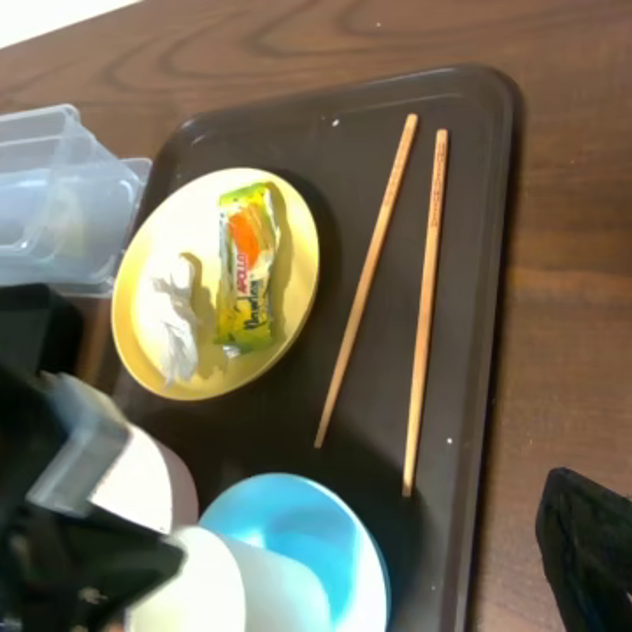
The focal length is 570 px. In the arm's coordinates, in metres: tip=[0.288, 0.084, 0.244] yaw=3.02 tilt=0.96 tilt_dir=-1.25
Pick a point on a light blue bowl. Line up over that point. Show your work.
Light blue bowl: at (276, 511)
Where the gripper would land: (499, 549)
Error right in the picture: about -0.112 m
Error up in the picture: about 0.020 m
Picture right, in the arm's axes = (cos(yaw), sin(yaw)) = (cos(3.02), sin(3.02)) = (-0.993, 0.121)
Picture up, in the arm's axes = (-sin(yaw), cos(yaw)) = (-0.121, -0.993)
Move = error right * picture right + error up * picture up = -0.112 * (-0.993, 0.121) + 0.020 * (-0.121, -0.993) = (0.109, -0.033) m
New position = tip + move = (0.288, 0.084) + (0.109, -0.033) = (0.397, 0.051) m
Distance to move = sqrt(0.109^2 + (-0.033)^2) = 0.114 m
Lined up before the move (within 0.02 m)? 0.114 >= 0.02, so no
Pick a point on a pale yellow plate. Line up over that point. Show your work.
Pale yellow plate: at (178, 230)
Where the gripper would land: (499, 549)
Error right in the picture: about -0.209 m
Error up in the picture: about 0.243 m
Picture right, in the arm's axes = (cos(yaw), sin(yaw)) = (cos(3.02), sin(3.02)) = (-0.993, 0.121)
Picture up, in the arm's axes = (-sin(yaw), cos(yaw)) = (-0.121, -0.993)
Move = error right * picture right + error up * picture up = -0.209 * (-0.993, 0.121) + 0.243 * (-0.121, -0.993) = (0.178, -0.267) m
New position = tip + move = (0.288, 0.084) + (0.178, -0.267) = (0.466, -0.183) m
Distance to move = sqrt(0.178^2 + (-0.267)^2) = 0.321 m
Lined up before the move (within 0.02 m)? 0.321 >= 0.02, so no
